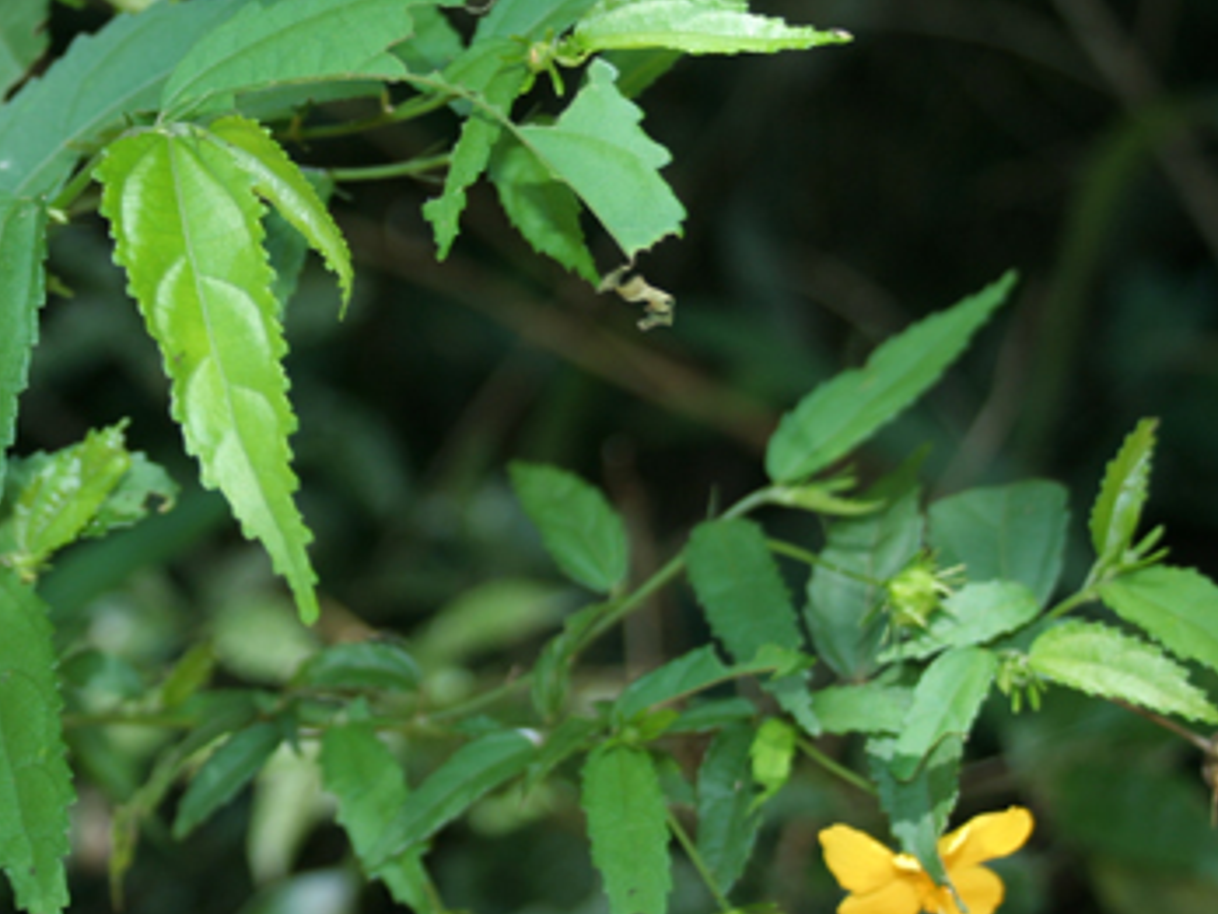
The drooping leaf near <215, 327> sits 0.264 m from the camera.
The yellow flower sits 0.307 m from the camera.
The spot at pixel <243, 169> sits 0.274 m from the camera.
